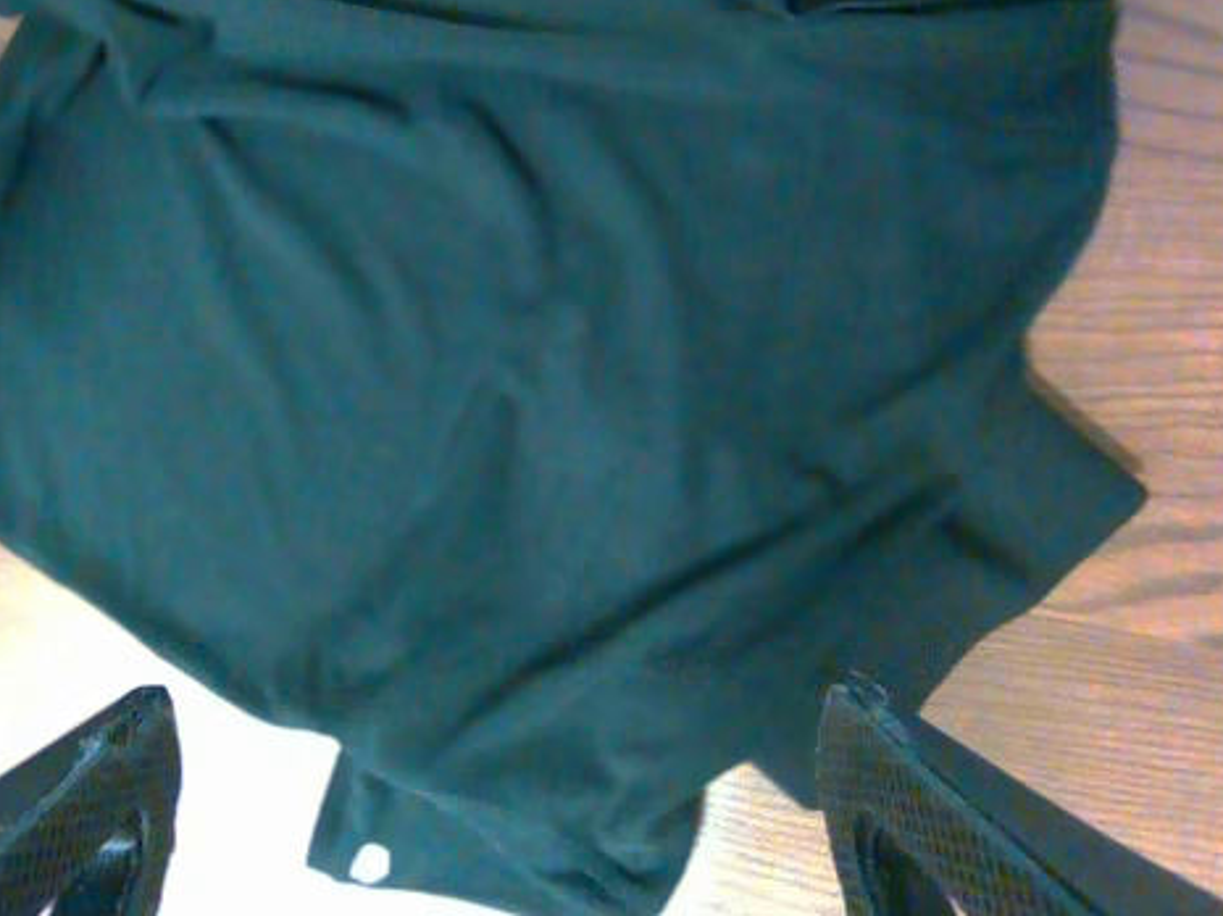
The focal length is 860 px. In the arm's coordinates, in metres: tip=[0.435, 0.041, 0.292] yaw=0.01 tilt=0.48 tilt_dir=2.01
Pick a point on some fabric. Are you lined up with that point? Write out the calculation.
Fabric: at (466, 306)
Going straight down, the gripper lands at: (634, 521)
Offset right in the image ≈ -0.079 m
Offset up in the image ≈ 0.100 m
Image right, in the arm's axes = (cos(yaw), sin(yaw)) = (cos(0.01), sin(0.01)) = (1.000, 0.010)
Image up, in the arm's axes = (-sin(yaw), cos(yaw)) = (-0.010, 1.000)
Move = offset right × image right + offset up × image up = -0.079 × (1.000, 0.010) + 0.100 × (-0.010, 1.000) = (-0.080, 0.099) m
New position = tip + move = (0.435, 0.041) + (-0.080, 0.099) = (0.355, 0.140) m
Length of the move = √((-0.080)² + 0.099²) = 0.127 m
Lined up (within 0.02 m)? 0.127 ≥ 0.02, so no
